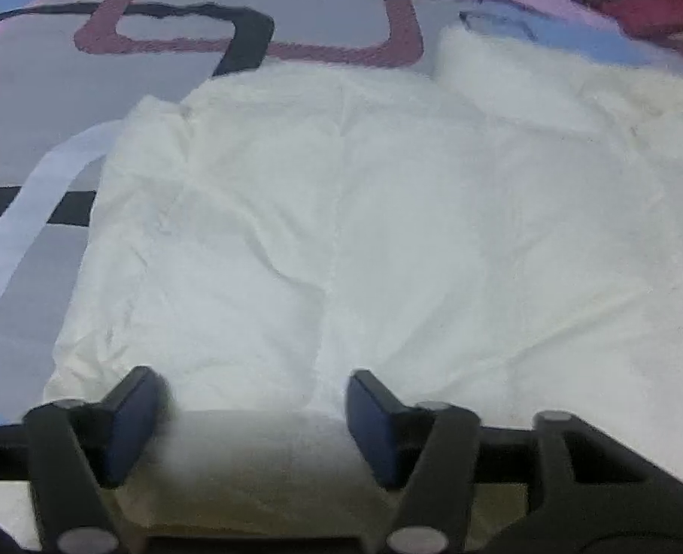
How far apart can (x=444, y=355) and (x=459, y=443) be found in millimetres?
64

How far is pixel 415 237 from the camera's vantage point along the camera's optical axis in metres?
0.181

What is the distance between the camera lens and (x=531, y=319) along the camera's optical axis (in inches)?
6.38

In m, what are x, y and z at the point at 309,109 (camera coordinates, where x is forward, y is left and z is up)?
(0.227, 0.012, 0.070)

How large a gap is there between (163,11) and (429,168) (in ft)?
0.947

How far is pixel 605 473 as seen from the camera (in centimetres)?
8.7

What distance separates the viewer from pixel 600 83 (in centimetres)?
30.3

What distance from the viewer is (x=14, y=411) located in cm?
15.9

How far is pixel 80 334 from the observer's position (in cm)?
14.7

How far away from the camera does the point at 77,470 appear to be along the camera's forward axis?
0.074m

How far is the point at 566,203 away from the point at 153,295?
144 millimetres

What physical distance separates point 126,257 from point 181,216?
0.081 ft

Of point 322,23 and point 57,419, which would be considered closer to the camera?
point 57,419

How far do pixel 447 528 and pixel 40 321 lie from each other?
172mm

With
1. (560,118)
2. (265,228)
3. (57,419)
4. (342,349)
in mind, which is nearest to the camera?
(57,419)

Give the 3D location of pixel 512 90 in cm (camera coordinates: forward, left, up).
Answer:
(26.7, -9.0, 9.3)

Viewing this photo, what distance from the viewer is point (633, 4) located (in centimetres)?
105.9

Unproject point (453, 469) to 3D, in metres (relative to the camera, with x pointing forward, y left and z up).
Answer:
(0.084, -0.018, -0.030)

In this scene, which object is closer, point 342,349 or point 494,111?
point 342,349

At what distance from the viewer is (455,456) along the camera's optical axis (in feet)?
0.290

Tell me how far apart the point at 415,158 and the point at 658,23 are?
4.008 feet

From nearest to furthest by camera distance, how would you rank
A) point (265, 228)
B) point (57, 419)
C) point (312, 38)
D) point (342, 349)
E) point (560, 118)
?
point (57, 419) < point (342, 349) < point (265, 228) < point (560, 118) < point (312, 38)

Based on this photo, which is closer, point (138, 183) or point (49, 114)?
point (138, 183)
